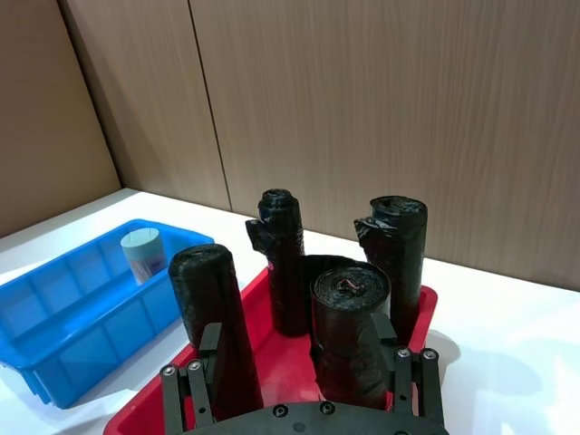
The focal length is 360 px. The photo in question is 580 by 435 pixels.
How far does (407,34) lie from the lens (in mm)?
398

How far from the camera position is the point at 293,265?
1.157 ft

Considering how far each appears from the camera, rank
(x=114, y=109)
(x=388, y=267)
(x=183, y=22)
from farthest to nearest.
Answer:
(x=114, y=109) > (x=183, y=22) > (x=388, y=267)

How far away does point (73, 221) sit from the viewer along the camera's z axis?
2.537ft

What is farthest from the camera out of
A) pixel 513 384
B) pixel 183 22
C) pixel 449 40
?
pixel 183 22

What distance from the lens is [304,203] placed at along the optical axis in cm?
59.8

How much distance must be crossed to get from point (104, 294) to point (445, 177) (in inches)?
19.30

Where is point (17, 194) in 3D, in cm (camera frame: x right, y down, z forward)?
(-57.1, -5.0, 74.5)

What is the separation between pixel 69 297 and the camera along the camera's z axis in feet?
1.58

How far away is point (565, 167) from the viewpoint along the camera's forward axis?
14.29 inches

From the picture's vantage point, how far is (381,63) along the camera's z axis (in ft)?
1.41

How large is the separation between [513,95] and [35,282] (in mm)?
595

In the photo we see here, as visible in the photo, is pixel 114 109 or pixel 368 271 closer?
pixel 368 271

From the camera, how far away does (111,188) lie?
90.9 centimetres

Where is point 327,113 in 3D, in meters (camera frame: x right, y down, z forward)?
(0.055, -0.146, 0.500)

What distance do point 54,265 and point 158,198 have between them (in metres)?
0.39

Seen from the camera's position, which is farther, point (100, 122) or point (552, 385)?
point (100, 122)

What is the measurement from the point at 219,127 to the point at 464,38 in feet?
1.34

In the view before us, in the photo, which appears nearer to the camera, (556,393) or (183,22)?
(556,393)

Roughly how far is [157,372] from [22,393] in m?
0.14

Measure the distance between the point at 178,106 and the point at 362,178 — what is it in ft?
1.28

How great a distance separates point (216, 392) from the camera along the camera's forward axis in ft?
0.45

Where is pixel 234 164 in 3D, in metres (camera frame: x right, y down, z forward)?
(-0.099, -0.098, 0.656)
